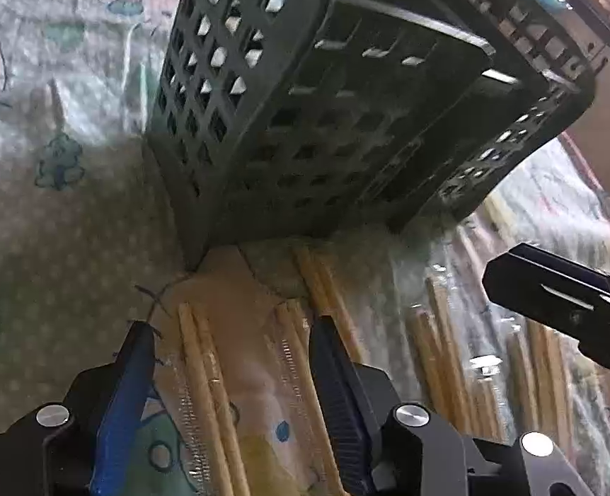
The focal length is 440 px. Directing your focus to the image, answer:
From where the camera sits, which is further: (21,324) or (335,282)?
(335,282)

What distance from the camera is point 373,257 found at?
0.628ft

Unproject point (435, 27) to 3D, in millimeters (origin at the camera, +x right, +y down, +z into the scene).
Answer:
(34, -52, 93)

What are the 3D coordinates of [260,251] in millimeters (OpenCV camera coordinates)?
(-17, 1, 164)

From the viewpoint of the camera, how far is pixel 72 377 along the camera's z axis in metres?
0.108

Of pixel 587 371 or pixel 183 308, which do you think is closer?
pixel 183 308

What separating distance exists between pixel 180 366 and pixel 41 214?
0.226 feet

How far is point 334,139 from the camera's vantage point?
12.3cm

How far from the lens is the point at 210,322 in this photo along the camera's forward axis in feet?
0.456

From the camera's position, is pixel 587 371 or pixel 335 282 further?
pixel 587 371

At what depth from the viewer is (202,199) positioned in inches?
5.15

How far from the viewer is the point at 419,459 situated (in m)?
0.068

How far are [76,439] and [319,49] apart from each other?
0.091 metres

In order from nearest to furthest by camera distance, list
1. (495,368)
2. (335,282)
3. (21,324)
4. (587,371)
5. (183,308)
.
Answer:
(21,324) → (183,308) → (335,282) → (495,368) → (587,371)

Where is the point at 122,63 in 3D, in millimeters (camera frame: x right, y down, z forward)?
(-84, -88, 181)

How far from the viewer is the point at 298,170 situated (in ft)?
0.426

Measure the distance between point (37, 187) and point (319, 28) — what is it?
111 millimetres

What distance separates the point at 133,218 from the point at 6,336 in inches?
2.38

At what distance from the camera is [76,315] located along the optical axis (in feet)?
0.384

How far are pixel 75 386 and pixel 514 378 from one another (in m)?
0.204

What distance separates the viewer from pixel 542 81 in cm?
13.6

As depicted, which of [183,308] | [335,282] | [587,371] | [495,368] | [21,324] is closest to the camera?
[21,324]

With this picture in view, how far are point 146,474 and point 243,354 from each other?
5.0 cm
